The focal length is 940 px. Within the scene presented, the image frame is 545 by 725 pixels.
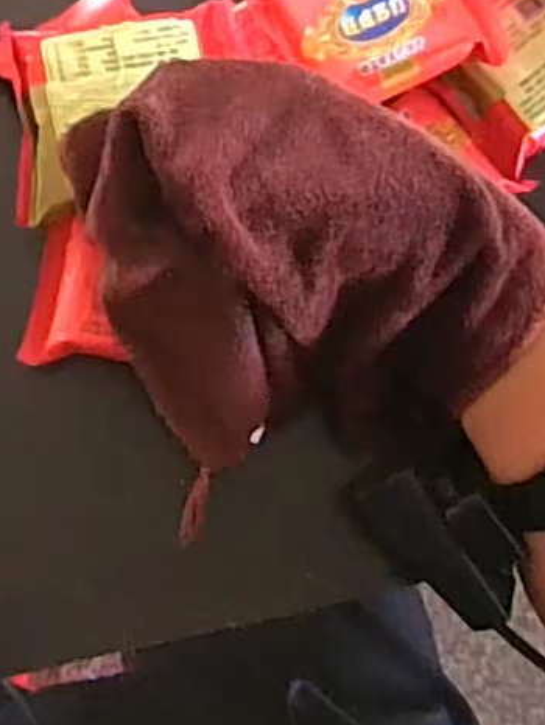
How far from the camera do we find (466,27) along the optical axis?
37.3 cm

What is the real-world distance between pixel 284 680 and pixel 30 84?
32.9 centimetres

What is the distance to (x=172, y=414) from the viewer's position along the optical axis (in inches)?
14.09

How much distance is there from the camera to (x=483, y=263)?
0.311m

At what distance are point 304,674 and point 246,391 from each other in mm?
235

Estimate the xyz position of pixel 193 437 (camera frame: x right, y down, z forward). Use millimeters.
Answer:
(-31, 29, 361)

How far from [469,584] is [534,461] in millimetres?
53

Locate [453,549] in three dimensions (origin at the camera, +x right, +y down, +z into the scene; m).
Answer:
(0.067, 0.070, 0.353)

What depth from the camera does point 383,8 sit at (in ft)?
1.227

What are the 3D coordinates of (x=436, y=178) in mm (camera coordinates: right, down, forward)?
(51, -58, 299)

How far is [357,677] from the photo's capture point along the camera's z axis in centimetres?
53.9

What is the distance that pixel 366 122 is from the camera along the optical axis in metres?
0.299

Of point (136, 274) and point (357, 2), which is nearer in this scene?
point (136, 274)

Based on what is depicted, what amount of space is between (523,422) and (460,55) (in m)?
0.149

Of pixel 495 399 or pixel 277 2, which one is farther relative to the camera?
pixel 277 2

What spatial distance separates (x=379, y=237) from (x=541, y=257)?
0.060 metres

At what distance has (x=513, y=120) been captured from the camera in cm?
39.3

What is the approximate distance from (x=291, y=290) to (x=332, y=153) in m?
0.044

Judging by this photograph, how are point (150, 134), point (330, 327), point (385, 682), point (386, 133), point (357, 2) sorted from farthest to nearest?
point (385, 682), point (357, 2), point (330, 327), point (386, 133), point (150, 134)

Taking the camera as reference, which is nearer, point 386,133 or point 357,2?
point 386,133

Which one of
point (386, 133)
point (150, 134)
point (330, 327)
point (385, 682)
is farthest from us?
point (385, 682)

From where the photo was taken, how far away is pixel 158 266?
31.6 centimetres

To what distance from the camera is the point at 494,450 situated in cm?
35.0
